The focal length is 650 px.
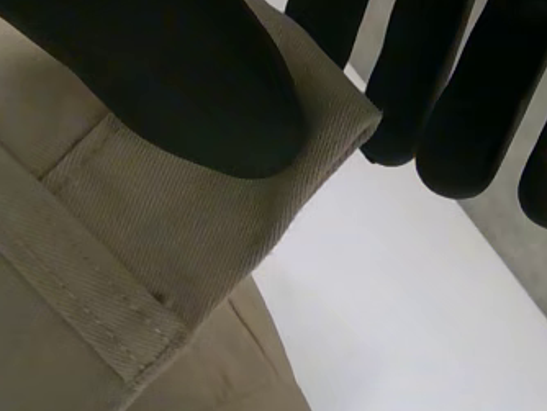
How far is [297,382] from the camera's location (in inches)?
12.92

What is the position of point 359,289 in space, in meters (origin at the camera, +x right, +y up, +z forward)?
(0.059, -0.057, 0.434)

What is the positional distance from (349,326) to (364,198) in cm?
16.0

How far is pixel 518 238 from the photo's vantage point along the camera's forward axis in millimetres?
636

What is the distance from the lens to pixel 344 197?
19.99 inches

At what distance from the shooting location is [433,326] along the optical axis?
46.1 centimetres

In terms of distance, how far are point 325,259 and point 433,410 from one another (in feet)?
0.39

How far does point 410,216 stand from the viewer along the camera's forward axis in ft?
1.85

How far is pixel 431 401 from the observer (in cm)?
39.4

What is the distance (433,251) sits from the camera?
548 millimetres

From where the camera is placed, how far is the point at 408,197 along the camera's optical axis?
59.3 cm

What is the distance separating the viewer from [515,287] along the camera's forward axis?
61.8cm

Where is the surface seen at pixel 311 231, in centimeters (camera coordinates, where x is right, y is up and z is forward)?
(2.7, -1.8, 44.4)

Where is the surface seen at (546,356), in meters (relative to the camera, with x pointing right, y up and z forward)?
(0.248, -0.138, 0.559)
